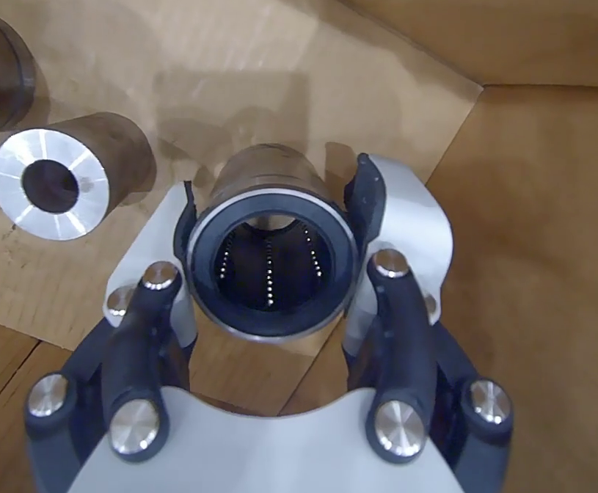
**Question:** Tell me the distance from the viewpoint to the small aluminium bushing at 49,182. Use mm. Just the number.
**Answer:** 112

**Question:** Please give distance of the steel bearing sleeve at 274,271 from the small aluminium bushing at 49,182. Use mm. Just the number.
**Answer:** 82

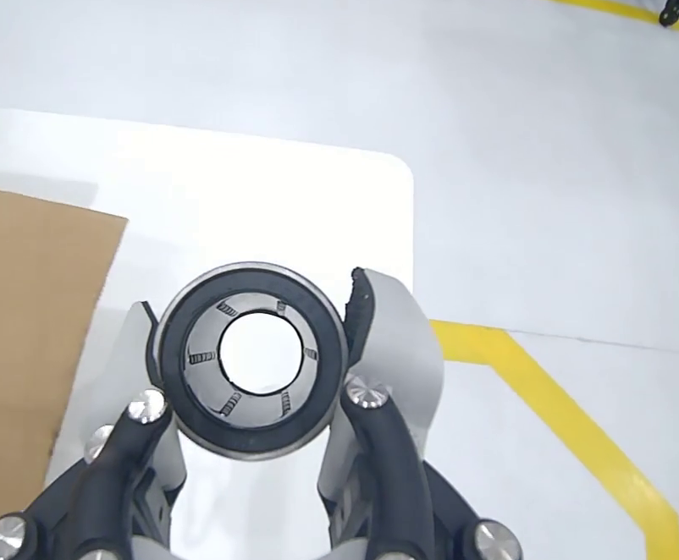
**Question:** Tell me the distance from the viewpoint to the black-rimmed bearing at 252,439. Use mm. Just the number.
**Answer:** 99

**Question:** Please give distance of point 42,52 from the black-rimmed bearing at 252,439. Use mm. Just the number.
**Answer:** 1608

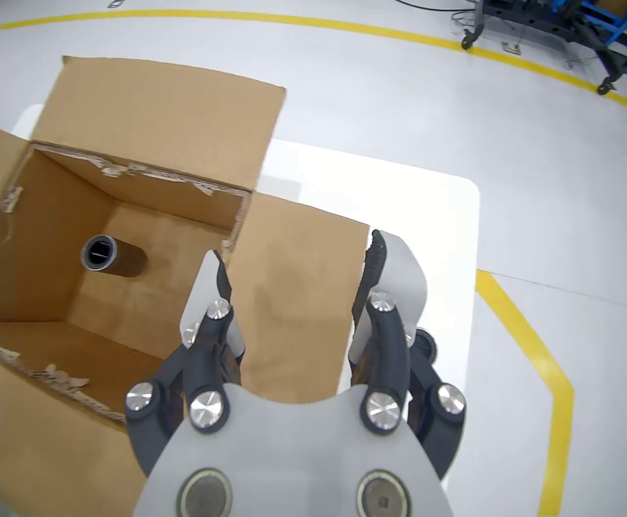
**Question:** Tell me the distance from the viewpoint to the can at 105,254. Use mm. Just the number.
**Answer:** 332

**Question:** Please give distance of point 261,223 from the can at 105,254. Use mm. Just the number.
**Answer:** 280

